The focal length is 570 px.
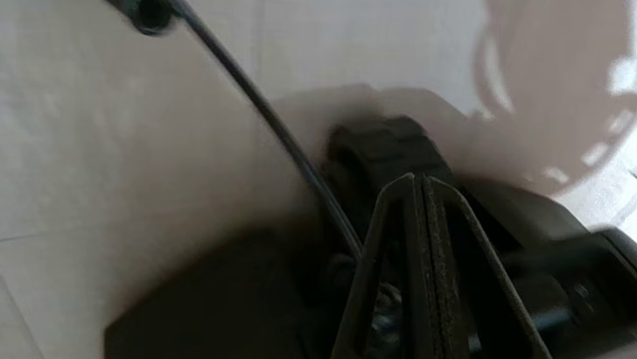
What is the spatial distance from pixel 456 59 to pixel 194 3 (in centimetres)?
20.6

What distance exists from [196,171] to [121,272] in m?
0.115

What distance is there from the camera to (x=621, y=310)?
0.348 m

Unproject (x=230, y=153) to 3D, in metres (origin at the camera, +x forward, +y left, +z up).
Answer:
(0.437, 0.066, 0.019)

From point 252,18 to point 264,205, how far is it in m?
0.169

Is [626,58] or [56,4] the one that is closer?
[56,4]

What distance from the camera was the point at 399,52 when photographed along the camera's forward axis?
42.3 cm

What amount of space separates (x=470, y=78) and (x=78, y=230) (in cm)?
32.6

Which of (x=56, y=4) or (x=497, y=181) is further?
(x=497, y=181)

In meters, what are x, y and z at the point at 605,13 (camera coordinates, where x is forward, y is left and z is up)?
(0.458, -0.236, 0.137)

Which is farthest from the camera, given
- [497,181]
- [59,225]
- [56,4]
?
[497,181]

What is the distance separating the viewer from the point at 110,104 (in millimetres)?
374

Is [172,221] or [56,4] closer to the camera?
[56,4]

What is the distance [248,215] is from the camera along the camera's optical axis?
1.591 ft

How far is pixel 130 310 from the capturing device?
19.84 inches

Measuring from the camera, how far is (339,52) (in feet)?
1.332

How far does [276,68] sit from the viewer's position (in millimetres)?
397

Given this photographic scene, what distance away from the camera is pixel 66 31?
333 mm

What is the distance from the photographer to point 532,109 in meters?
0.511

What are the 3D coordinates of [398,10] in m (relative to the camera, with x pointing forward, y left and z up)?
(0.397, -0.055, 0.116)

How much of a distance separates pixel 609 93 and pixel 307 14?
32.5 cm

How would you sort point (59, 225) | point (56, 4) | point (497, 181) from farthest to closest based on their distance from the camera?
point (497, 181) > point (59, 225) > point (56, 4)

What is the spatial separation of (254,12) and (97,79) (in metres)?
0.103
